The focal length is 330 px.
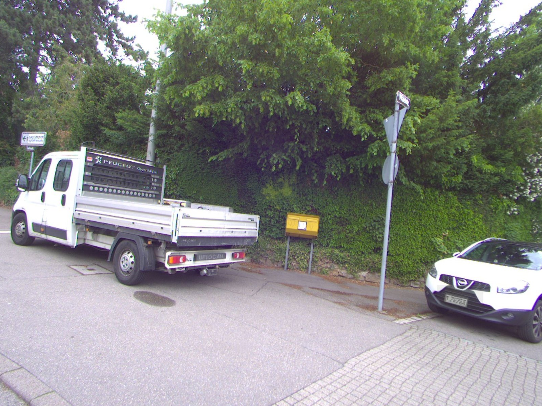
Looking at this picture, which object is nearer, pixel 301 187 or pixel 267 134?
pixel 267 134

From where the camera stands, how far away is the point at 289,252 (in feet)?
29.6

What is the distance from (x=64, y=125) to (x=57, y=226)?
28.1 ft

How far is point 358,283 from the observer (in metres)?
8.70

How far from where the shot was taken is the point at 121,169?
7.10 meters

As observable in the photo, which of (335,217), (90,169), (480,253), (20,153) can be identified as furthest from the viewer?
(20,153)

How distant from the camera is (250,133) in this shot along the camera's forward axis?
26.9ft

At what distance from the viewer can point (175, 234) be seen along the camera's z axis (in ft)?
15.7

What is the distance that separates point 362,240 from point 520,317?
13.4ft

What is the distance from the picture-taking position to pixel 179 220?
4.76m

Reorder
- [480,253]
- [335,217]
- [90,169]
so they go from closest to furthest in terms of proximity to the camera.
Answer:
1. [90,169]
2. [480,253]
3. [335,217]

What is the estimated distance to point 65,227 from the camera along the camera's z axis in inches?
256

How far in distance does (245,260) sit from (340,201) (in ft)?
11.5

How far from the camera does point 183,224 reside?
4.87 meters

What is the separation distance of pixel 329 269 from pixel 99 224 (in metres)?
5.77

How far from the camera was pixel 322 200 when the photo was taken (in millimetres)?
8920

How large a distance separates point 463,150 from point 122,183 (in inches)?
327

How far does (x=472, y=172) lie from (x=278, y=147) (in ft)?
17.3

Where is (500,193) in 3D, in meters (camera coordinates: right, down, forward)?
(6.47, -0.26, 9.48)

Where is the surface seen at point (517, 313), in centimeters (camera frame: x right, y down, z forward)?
(383, 166, 518)

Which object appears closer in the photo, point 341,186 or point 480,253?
point 480,253

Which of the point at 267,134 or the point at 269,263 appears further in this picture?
the point at 269,263

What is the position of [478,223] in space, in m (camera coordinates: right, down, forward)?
(5.72, 0.54, 9.26)
